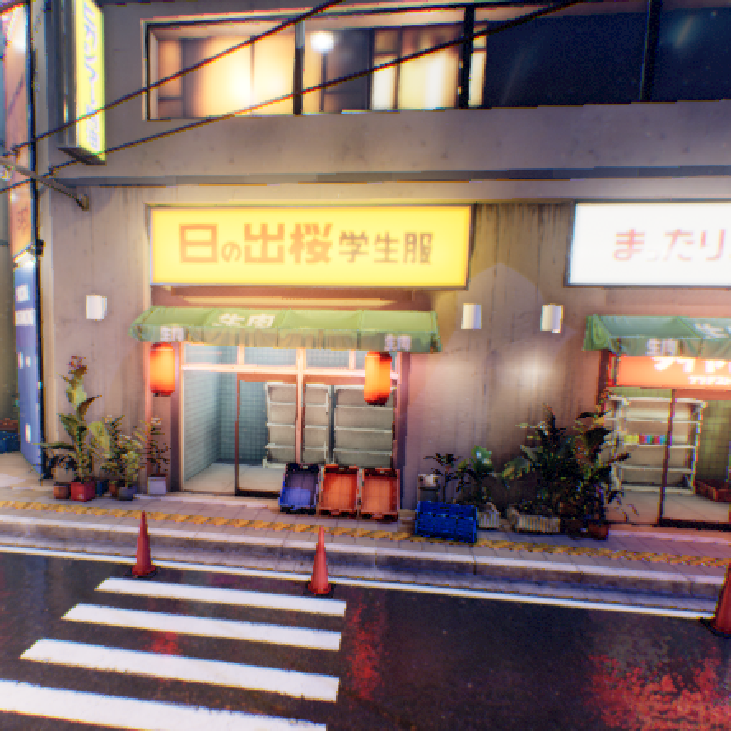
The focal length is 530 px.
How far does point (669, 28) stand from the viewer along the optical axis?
957 cm

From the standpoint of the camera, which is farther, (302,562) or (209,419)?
(209,419)

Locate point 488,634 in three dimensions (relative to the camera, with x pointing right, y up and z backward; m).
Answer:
(1.35, -3.05, -5.90)

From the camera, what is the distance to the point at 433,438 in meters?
9.56

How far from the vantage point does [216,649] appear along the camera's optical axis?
5116 millimetres

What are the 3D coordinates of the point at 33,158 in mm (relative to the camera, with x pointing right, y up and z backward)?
(-6291, 3884, -9620)

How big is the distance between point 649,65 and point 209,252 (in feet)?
24.8

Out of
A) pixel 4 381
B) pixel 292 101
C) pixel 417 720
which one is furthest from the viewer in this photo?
pixel 4 381

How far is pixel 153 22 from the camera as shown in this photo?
30.3 ft

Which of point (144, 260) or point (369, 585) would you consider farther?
point (144, 260)

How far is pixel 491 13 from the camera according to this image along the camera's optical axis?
9406 millimetres

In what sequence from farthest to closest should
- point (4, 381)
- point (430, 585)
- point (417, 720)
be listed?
point (4, 381)
point (430, 585)
point (417, 720)

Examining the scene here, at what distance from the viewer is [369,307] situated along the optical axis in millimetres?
9516

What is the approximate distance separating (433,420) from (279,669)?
545cm

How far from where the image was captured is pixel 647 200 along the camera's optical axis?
922cm

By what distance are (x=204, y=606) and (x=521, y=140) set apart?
329 inches

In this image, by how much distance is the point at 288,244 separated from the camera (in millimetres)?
9367

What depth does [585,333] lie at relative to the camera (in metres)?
9.22

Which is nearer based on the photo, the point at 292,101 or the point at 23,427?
the point at 292,101

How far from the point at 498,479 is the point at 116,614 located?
5946mm

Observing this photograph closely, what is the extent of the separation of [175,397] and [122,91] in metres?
5.48

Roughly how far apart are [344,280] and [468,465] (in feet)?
12.3

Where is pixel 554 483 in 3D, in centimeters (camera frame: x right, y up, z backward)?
(310, -202, -915)
